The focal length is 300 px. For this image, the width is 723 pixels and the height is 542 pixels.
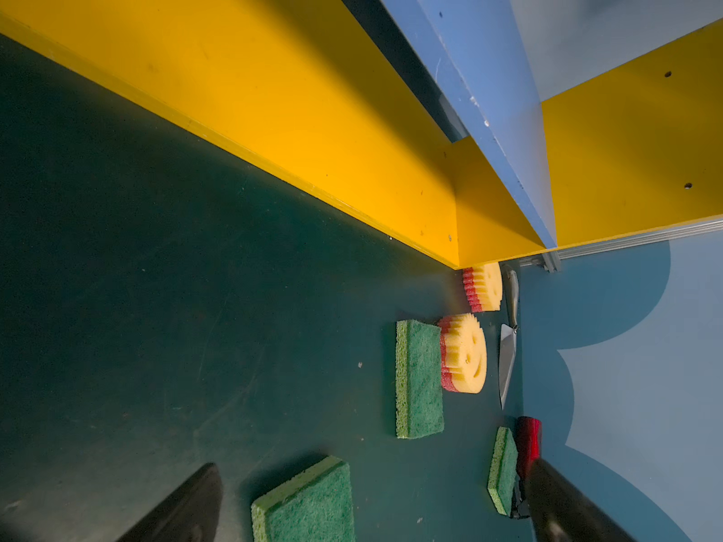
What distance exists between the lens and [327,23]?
305 mm

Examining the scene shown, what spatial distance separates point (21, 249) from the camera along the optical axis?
0.134 metres

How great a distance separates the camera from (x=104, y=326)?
149 millimetres

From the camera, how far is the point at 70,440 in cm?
13.2

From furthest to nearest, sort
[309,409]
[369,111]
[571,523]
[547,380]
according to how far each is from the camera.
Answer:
1. [547,380]
2. [369,111]
3. [309,409]
4. [571,523]

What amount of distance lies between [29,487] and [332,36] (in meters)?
0.356

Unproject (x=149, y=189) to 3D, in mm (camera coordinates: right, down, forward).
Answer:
(-115, -40, 175)

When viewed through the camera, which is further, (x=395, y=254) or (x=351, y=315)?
(x=395, y=254)

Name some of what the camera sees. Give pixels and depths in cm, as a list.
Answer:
- smiley sponge [462, 351]: 36.9 cm

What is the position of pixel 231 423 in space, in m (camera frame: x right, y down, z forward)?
(-0.080, 0.088, 0.183)

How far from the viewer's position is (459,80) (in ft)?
0.536

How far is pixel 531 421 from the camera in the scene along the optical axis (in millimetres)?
603

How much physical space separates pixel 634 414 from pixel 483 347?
1.628 ft

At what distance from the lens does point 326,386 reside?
24.4cm

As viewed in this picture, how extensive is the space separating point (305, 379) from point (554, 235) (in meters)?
0.340

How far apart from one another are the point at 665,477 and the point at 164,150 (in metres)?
0.929

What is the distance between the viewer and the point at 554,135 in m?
0.414

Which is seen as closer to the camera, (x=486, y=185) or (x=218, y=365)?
(x=218, y=365)
